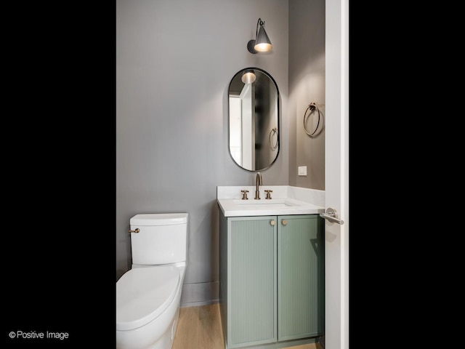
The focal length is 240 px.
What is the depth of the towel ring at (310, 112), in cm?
149.8
